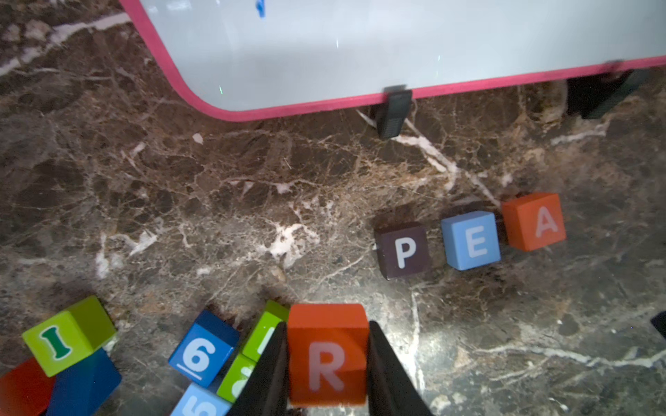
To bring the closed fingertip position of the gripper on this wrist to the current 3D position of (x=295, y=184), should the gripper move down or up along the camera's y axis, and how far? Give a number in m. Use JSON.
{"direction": "up", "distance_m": 0.061}

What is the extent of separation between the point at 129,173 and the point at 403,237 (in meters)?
0.178

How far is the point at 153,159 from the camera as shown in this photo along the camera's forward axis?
0.488ft

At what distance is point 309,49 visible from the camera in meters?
0.103

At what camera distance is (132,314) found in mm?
154

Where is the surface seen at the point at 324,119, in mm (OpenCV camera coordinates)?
(-2, -51, 154)

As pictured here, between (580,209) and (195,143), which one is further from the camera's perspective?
(580,209)

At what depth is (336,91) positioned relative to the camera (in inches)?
4.85

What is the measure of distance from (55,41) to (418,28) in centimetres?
20.9

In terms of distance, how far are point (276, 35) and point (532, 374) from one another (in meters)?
0.270

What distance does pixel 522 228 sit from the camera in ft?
0.505

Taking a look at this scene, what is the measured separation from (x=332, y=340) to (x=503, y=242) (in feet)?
0.506

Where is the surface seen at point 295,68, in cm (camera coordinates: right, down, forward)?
(-1.5, -5.9, 10.9)

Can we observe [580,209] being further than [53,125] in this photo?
Yes

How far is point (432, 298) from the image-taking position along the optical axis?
0.168 meters

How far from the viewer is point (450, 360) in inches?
6.78

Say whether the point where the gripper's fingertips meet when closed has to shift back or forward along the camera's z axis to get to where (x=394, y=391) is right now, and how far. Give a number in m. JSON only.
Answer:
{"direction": "back", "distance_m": 0.033}

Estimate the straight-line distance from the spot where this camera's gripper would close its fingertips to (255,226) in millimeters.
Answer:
85

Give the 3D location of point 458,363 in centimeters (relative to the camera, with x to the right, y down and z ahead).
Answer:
(9.7, 11.2, 17.3)

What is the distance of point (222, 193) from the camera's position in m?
0.153

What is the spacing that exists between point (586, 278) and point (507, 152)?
4.37 inches

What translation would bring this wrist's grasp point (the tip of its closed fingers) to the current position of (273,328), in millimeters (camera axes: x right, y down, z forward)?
(-34, 23, 50)

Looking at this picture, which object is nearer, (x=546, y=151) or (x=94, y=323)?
(x=94, y=323)

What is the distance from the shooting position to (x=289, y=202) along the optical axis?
156 millimetres

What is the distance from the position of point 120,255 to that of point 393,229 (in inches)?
6.99
